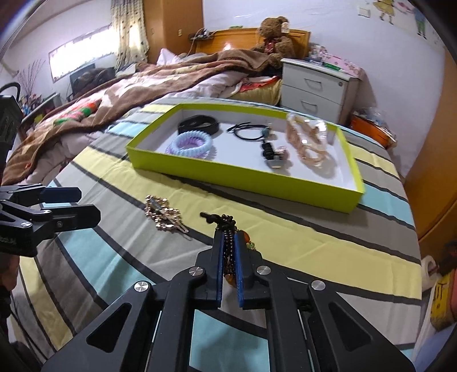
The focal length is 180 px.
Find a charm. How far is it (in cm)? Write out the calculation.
Position in the image: (167, 219)
Edges: (155, 224), (174, 208)
Size in pixels = √((174 - 155)² + (224 - 208)²) = 25 px
Actual size ≈ 2.4 cm
Distance from the camera = focal length × actual size / size in pixels = 180 × 2.4 / 25 = 17.3 cm
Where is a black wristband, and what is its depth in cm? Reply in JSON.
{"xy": [184, 126], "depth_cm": 25.8}
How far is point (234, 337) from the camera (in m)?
0.09
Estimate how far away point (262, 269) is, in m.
0.07
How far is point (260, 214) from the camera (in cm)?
16.2
